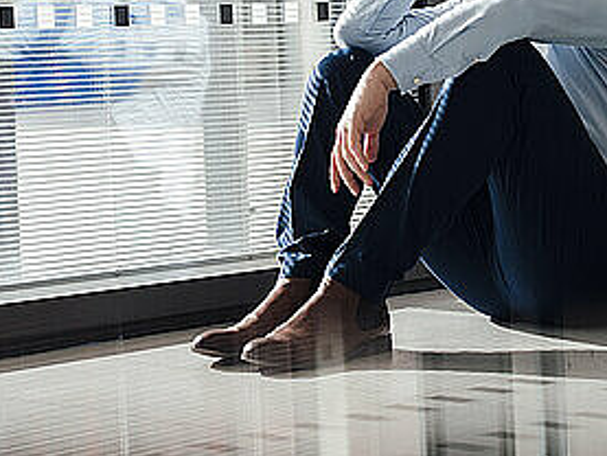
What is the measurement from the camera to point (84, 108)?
3.72 metres

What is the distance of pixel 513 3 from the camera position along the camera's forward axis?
3.19 m

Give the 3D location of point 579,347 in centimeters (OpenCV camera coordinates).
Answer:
(50, 22, 327)

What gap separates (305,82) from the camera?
163 inches

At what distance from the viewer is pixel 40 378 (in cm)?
318

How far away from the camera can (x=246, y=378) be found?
305 centimetres

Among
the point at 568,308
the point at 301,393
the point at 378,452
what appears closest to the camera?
the point at 378,452

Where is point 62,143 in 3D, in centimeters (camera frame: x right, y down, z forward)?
(-49, -17, 370)

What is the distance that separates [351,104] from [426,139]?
0.47ft

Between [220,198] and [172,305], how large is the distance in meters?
0.28

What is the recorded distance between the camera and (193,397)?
9.54 feet

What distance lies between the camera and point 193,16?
12.8 ft

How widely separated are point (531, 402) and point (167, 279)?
133cm

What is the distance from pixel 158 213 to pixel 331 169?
786mm

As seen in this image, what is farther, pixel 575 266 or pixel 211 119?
pixel 211 119

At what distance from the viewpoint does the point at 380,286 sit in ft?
10.2

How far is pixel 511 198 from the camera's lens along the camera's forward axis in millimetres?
3228

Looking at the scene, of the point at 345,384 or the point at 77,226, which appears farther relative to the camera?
the point at 77,226

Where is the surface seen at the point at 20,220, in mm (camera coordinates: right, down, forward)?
(-570, -16, 3665)

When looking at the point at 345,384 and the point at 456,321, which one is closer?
the point at 345,384

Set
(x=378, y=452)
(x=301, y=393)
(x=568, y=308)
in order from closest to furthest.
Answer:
(x=378, y=452)
(x=301, y=393)
(x=568, y=308)

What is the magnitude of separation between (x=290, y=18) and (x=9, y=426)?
1616mm

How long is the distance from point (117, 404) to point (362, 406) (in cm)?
41
